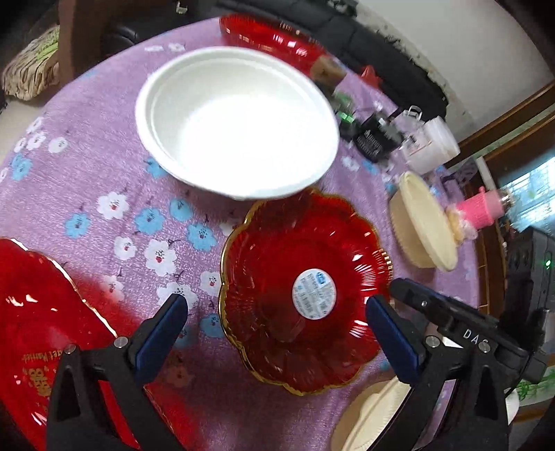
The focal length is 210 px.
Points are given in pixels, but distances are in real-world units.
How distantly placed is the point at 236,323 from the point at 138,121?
0.441ft

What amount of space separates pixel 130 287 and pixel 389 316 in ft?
0.50

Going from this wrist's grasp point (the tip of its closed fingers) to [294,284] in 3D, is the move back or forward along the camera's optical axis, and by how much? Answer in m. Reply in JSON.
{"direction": "forward", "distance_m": 0.034}

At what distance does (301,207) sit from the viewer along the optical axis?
6.49 inches

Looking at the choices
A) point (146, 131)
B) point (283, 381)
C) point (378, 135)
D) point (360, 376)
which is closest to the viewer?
point (146, 131)

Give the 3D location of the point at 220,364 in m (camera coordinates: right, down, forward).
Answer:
(-0.038, 0.090, 0.123)

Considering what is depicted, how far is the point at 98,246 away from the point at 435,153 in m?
0.46

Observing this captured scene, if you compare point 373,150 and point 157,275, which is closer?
point 157,275

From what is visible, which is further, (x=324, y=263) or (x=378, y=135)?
(x=378, y=135)

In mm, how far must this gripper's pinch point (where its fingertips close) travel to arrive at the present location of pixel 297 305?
40

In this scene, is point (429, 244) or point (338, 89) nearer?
point (429, 244)

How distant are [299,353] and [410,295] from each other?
103mm

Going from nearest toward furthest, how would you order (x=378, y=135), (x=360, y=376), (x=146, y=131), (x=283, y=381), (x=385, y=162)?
1. (x=146, y=131)
2. (x=283, y=381)
3. (x=360, y=376)
4. (x=378, y=135)
5. (x=385, y=162)

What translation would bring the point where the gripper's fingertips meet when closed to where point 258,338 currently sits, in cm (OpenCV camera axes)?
(-1.2, 3.7, 0.2)

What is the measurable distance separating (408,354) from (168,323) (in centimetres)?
10.7

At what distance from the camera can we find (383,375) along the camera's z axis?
0.582 ft

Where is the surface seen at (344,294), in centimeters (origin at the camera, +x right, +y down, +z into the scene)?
(6.1, 5.5, 18.1)

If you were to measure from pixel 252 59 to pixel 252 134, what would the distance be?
0.07 meters

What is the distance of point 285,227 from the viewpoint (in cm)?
16.3

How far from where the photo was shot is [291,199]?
157 mm

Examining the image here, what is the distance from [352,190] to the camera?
22.8cm

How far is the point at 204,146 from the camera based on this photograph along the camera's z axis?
15.4cm

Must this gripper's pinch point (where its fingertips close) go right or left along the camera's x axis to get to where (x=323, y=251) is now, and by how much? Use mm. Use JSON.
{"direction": "right", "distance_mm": 41}

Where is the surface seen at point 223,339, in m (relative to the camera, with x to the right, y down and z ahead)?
(-0.036, 0.072, 0.130)

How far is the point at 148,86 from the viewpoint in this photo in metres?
0.10

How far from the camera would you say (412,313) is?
0.719 ft

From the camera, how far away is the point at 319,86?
17.3 centimetres
